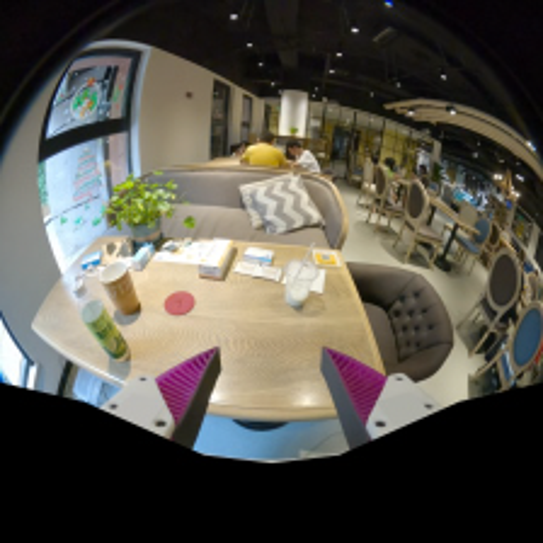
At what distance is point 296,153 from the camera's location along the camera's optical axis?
2.667 metres

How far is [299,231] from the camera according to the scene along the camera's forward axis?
138.2 centimetres

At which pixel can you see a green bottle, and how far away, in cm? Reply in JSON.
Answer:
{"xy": [103, 330], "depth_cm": 30.5}

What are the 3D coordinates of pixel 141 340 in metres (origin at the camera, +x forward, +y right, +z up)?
(0.423, -0.320, -0.172)

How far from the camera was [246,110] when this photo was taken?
4438 millimetres

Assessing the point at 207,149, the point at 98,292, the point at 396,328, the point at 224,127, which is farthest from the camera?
the point at 224,127

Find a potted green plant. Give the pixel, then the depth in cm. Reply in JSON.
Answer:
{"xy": [141, 204], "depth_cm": 61.0}

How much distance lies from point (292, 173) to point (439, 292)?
203.3 cm

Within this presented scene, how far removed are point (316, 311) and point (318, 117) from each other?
633.7 centimetres

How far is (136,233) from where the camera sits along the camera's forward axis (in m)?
0.674

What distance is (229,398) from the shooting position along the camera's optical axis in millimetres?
351

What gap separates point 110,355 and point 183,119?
2905mm

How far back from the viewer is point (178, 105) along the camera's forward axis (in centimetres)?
182.3

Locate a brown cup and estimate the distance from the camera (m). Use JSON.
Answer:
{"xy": [122, 294], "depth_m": 0.432}

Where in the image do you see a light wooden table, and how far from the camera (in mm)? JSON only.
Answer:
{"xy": [243, 340], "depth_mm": 470}

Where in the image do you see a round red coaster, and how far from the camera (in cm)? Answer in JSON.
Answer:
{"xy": [180, 304], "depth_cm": 53.7}

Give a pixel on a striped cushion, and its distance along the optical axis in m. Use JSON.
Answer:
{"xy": [279, 204], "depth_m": 1.366}

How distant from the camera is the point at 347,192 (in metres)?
4.520

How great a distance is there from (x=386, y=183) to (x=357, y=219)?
2.953 feet

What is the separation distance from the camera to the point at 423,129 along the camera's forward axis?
3.907 metres

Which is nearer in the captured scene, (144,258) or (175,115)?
(144,258)

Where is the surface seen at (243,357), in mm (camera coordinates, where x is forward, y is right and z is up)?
(434, -64, -191)

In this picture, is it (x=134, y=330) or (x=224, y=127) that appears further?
(x=224, y=127)
